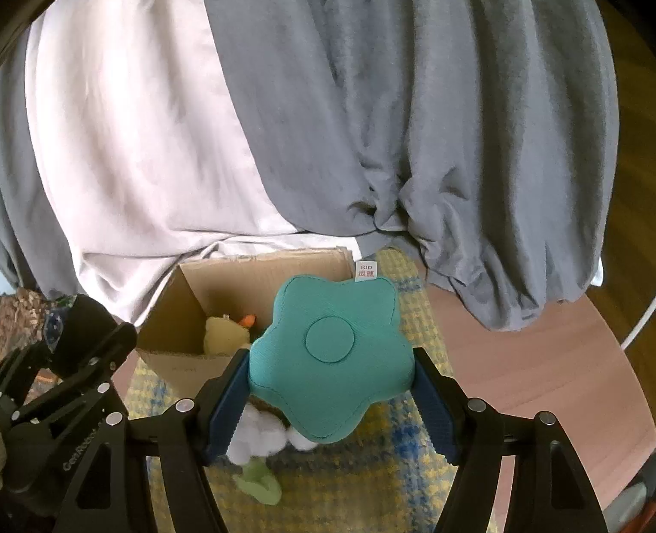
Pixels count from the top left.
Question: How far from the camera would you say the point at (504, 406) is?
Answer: ~0.270m

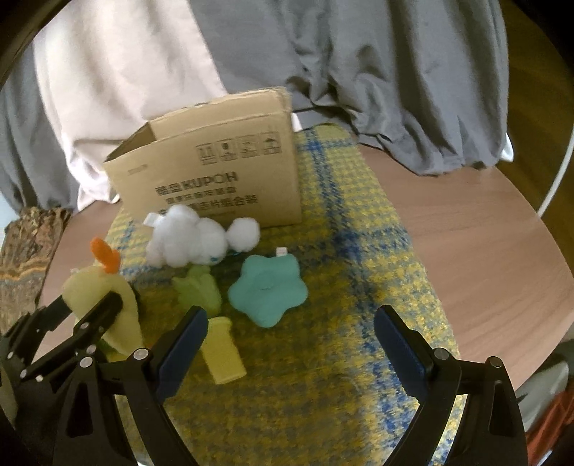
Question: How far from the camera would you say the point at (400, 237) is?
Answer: ~0.261m

